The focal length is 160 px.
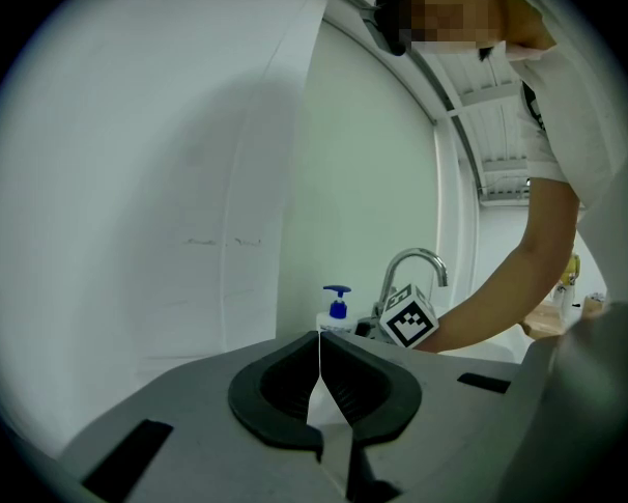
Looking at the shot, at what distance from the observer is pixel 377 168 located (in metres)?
0.651

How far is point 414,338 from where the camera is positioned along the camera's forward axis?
186 millimetres

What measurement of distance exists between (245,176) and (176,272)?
0.187 metres

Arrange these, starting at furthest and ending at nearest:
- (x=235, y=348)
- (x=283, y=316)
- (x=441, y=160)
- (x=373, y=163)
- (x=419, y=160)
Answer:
(x=441, y=160) > (x=419, y=160) > (x=373, y=163) > (x=283, y=316) > (x=235, y=348)

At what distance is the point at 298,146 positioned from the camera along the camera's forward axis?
43.9 cm

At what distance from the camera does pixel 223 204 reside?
225mm

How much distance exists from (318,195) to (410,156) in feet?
2.797

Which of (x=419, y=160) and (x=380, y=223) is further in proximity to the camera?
(x=419, y=160)

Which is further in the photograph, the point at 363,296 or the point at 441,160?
the point at 441,160

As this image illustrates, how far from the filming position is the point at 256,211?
9.97 inches

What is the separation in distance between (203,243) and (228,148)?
6.39 inches

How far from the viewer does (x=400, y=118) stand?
794 mm

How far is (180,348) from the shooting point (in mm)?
188

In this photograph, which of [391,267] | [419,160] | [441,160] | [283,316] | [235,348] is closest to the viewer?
[235,348]

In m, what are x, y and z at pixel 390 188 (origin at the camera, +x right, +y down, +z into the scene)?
(0.379, -0.318, 0.709)

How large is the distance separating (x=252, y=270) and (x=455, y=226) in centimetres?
165.9

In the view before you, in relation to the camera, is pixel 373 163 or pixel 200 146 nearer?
pixel 200 146

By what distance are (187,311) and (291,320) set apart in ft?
1.020

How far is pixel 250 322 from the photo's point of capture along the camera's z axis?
25.6 cm

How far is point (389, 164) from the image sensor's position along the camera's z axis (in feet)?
2.303

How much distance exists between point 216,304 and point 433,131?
2.226 metres

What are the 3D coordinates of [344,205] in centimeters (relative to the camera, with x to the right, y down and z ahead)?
(11.0, -16.6, 55.0)

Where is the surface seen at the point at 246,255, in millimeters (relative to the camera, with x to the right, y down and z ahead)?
(-113, 7, 249)
